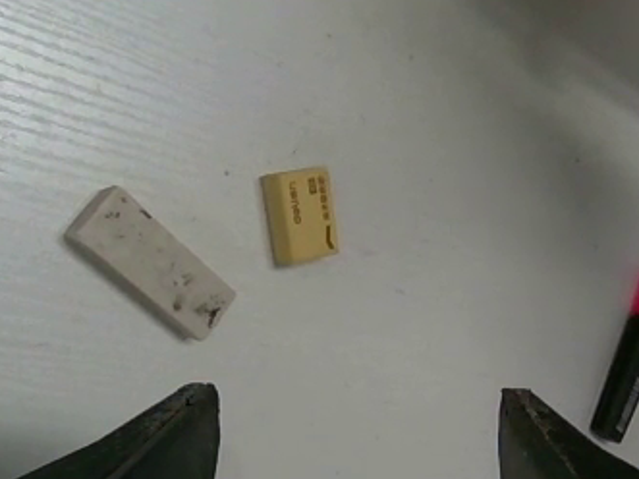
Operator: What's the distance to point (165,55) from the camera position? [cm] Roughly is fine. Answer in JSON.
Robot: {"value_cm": 26}
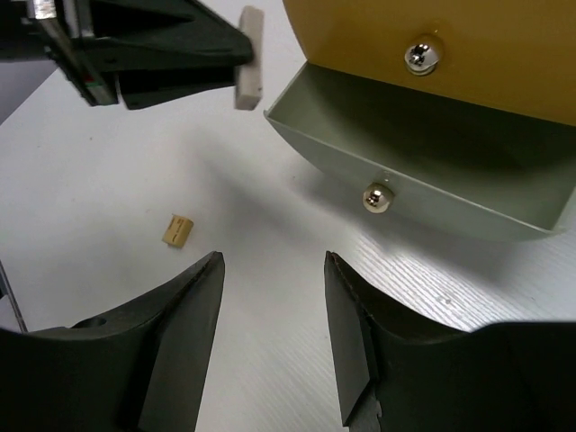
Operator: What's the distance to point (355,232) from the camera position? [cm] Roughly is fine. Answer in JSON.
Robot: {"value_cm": 32}
